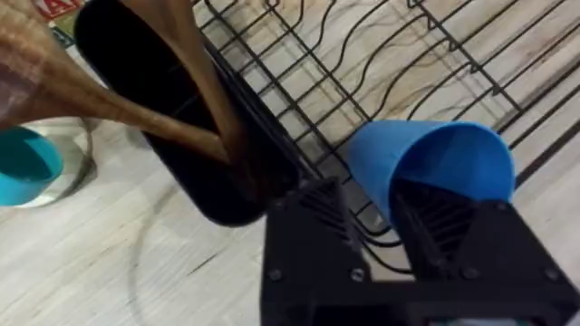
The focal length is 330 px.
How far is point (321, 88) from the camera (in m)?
0.306
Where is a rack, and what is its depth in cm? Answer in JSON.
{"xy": [390, 59], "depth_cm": 31.2}
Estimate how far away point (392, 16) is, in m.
0.318
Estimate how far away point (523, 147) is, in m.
0.303
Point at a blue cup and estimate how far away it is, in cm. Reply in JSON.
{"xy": [31, 161], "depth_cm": 23.6}
